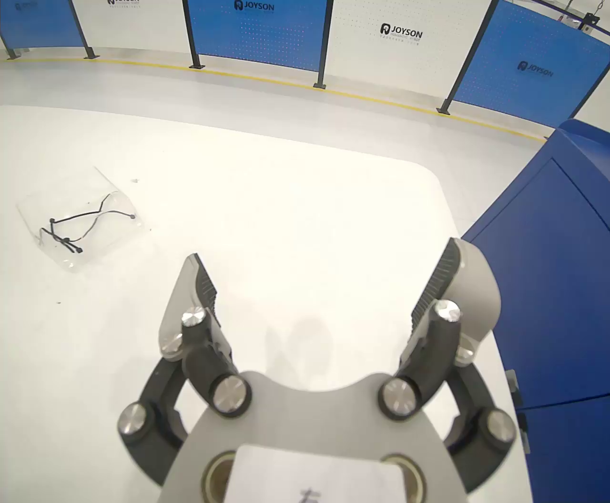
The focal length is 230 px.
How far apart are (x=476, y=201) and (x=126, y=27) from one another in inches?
156.47

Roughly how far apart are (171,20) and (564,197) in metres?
3.544

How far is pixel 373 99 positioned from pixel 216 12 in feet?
6.136

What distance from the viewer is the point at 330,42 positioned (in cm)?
222.1

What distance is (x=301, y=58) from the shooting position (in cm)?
234.6

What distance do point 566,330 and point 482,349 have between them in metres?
0.103

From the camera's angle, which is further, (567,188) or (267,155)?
(267,155)

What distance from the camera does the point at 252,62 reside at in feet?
7.953

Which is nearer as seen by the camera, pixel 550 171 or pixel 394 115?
pixel 550 171

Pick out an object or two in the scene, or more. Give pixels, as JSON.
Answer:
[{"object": "clear plastic bag", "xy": [115, 234]}]

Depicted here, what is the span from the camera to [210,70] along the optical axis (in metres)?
2.503

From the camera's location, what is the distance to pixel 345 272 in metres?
0.267

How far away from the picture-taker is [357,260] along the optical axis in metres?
0.280

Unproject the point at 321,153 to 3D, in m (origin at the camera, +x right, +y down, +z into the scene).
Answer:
(0.013, -0.167, 0.413)

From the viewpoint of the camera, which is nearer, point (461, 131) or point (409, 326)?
point (409, 326)

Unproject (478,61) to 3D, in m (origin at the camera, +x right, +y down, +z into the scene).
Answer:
(1.610, -1.824, 2.133)

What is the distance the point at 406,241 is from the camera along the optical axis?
0.309m

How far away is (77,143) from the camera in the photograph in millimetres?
353
